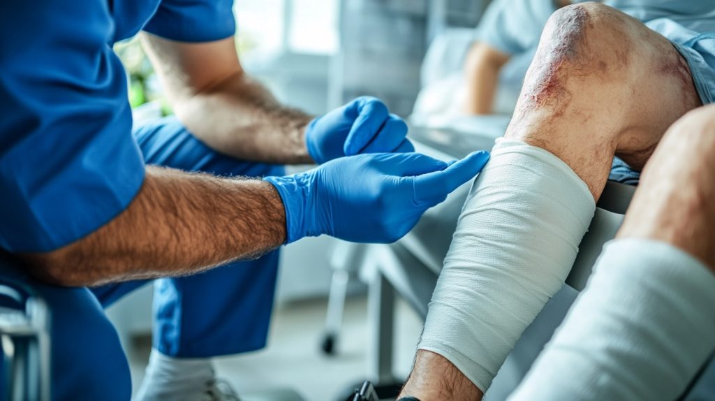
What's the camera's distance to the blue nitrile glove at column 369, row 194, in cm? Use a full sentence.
From where the picture was taken, the blue nitrile glove at column 369, row 194 is about 73.8 cm away.

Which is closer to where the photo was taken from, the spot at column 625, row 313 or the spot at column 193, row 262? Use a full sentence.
Between the spot at column 625, row 313 and the spot at column 193, row 262, the one closer to the camera is the spot at column 625, row 313.

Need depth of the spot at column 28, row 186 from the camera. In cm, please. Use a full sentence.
From where the picture was taken, the spot at column 28, row 186 is about 60.1 cm away.

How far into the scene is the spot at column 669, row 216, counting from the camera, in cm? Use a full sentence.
From the viewpoint of this photo, the spot at column 669, row 216 is 53.3 cm away.

